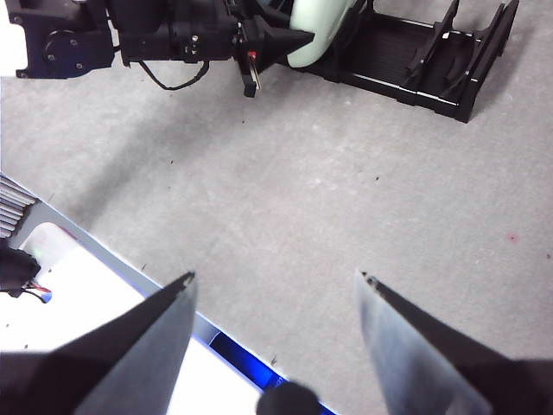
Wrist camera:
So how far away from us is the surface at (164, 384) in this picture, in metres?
Around 0.102 m
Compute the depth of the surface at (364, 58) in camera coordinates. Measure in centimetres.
Around 54.4 cm
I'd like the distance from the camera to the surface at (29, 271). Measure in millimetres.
Around 551 mm
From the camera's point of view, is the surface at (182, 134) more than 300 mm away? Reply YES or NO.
YES
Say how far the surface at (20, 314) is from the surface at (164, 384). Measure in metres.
Around 0.570 m
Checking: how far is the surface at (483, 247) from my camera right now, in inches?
Around 16.6 in
